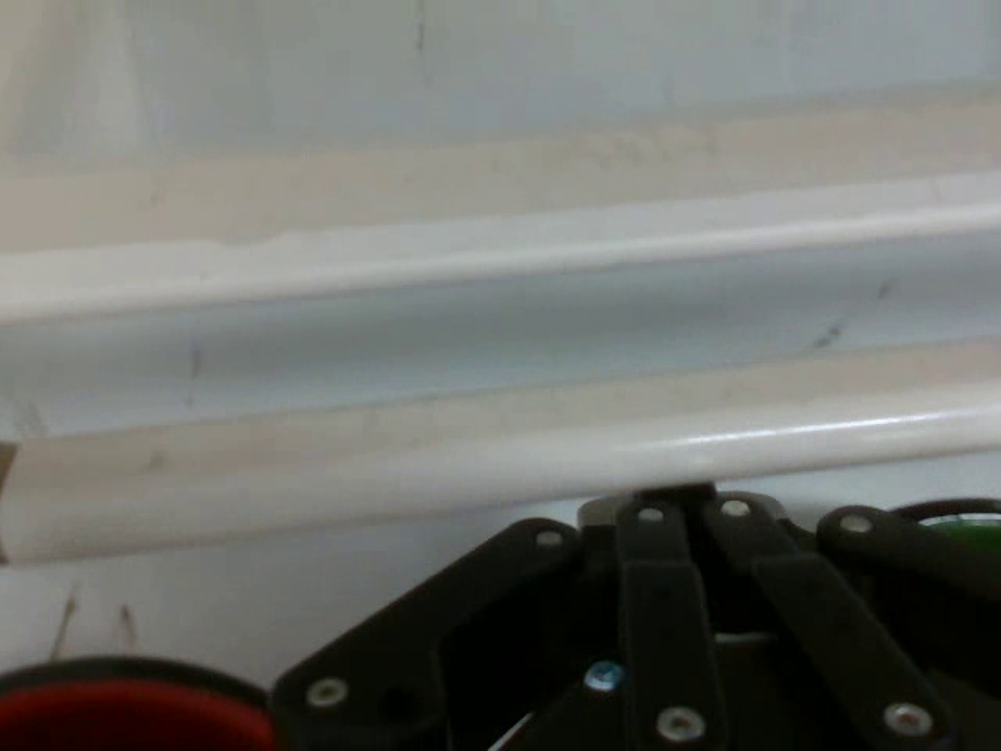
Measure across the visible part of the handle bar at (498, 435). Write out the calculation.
True size ≈ 2.0 cm
Endpoints: (494, 394), (506, 502)
Apparent size = sqrt((506 - 494)^2 + (502 - 394)^2) = 109 px
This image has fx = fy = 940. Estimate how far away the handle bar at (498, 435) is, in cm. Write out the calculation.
Distance = focal length * true size / apparent size = 940 * 2.0 / 109 = 17.2 cm
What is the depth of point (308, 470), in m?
0.162
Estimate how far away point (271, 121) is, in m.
0.341
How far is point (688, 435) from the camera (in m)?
0.166
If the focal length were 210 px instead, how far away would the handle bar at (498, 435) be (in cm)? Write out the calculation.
Distance = focal length * true size / apparent size = 210 * 2.0 / 109 = 3.9 cm
